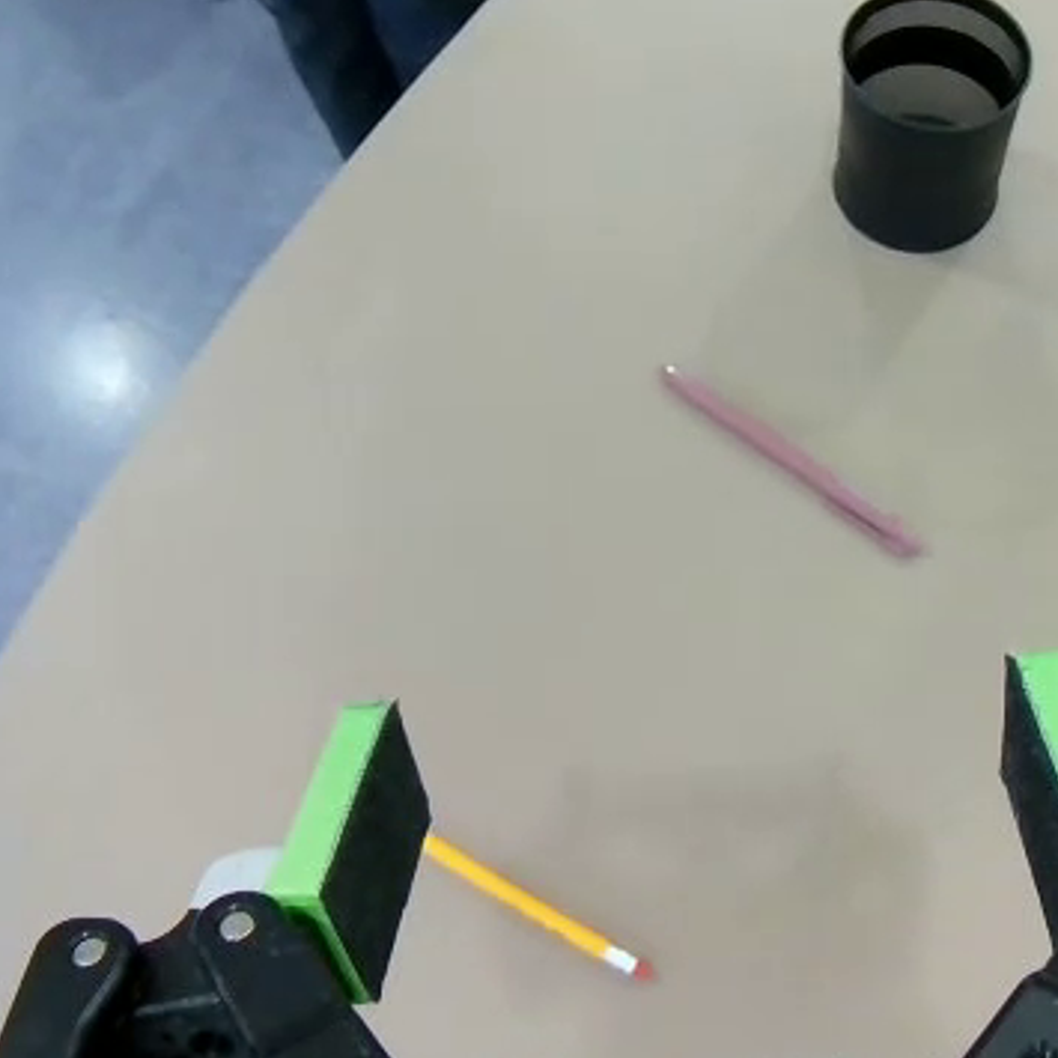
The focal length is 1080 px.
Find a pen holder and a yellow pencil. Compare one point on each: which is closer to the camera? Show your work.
Pen holder: pixel (937, 64), depth ≈ 48.8 cm
Yellow pencil: pixel (460, 862), depth ≈ 41.4 cm
Compare the depths: 41.4 < 48.8
Closer: yellow pencil
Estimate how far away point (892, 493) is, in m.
0.47
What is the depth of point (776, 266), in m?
0.52
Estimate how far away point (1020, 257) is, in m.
0.51
